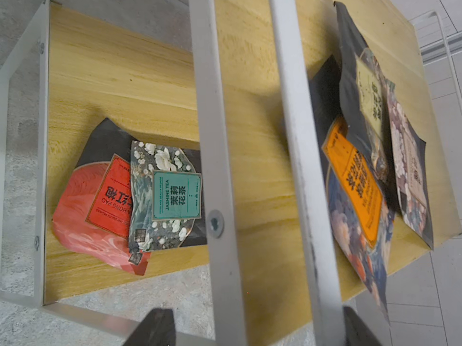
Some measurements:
> Can you confirm the Jasmine Tea bag near (175, 198) lies to the right of the end effector?
no
> Give me the side offset to the red tea bag near (90, 212), measured from the fingertips. Roughly is fine. Tell me briefly.
Something like 11 centimeters left.
> How far ahead along the tool axis is the red tea bag near (90, 212) from the TCP? Roughly is fine. Answer in a sentence.
The red tea bag near (90, 212) is 11 centimeters ahead.
> At what distance from the camera does the Jasmine Tea bag near (175, 198) appear? Roughly is fine. Answer in a sentence.
The Jasmine Tea bag near (175, 198) sits about 26 centimeters away.
